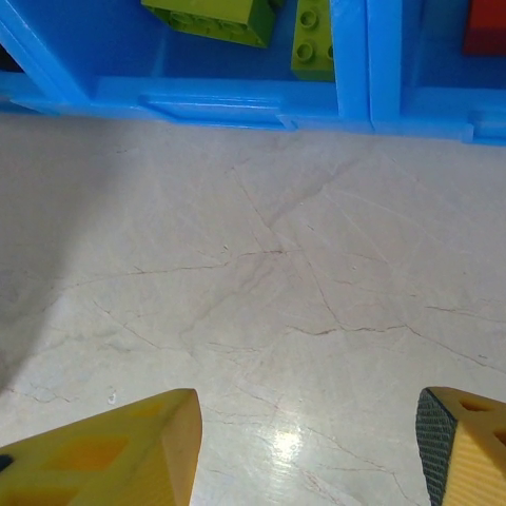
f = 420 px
Pushing the red lego at pixel (503, 26) rightward: does that bring it nearer the image centre?
No.
If a curtain were drawn across the photo starting from the left edge, would the red lego at pixel (503, 26) be hidden before the centre is?
No.
